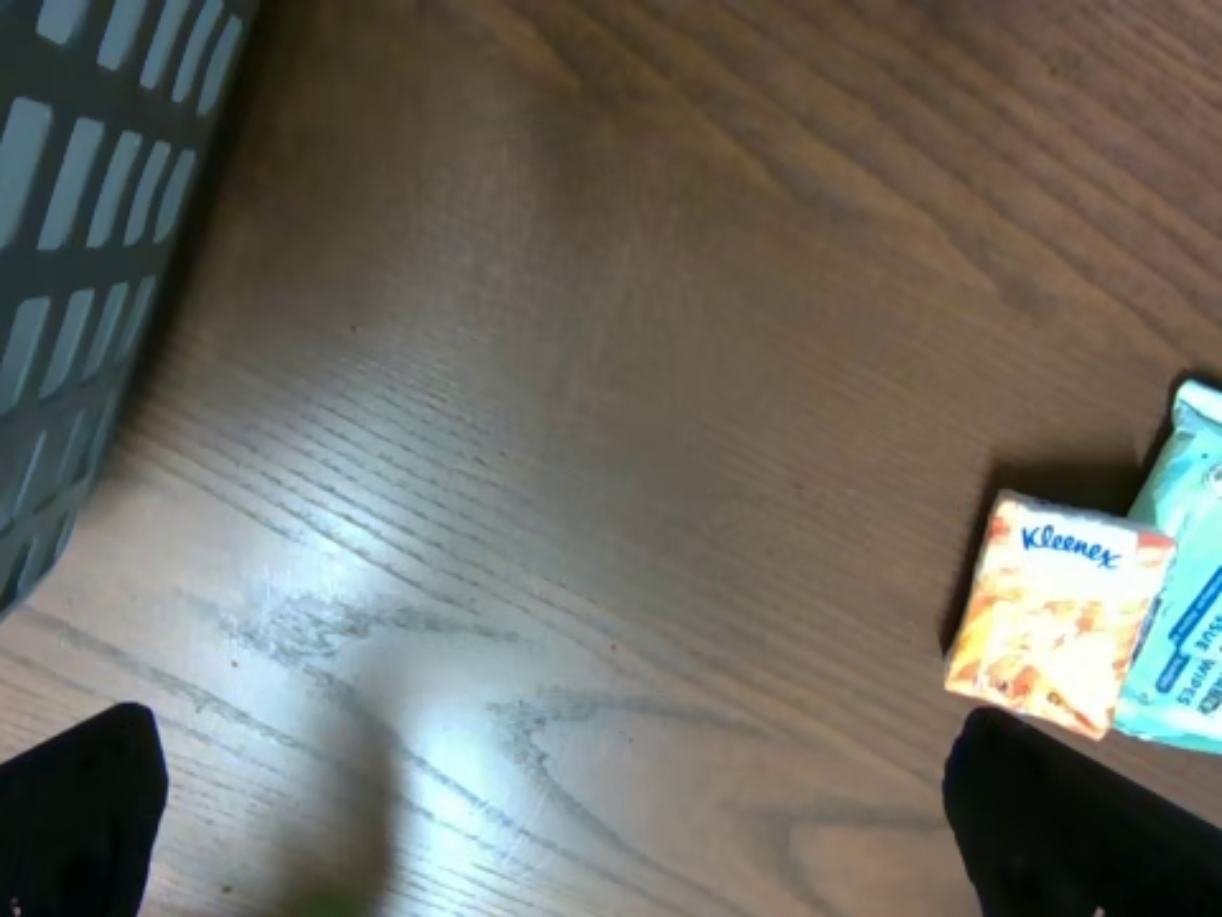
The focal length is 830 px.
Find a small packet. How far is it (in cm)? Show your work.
Position in the image: (1073, 564)
Edges: (973, 585), (1136, 637)
Span in pixels = sqrt((1136 - 973)^2 + (637 - 585)^2) = 171 px
True span ≈ 5.8 cm
Depth = focal length * true span / span in pixels = 830 * 5.8 / 171 = 28.2 cm
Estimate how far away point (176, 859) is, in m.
0.329
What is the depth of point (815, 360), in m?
0.292
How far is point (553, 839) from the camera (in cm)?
33.3
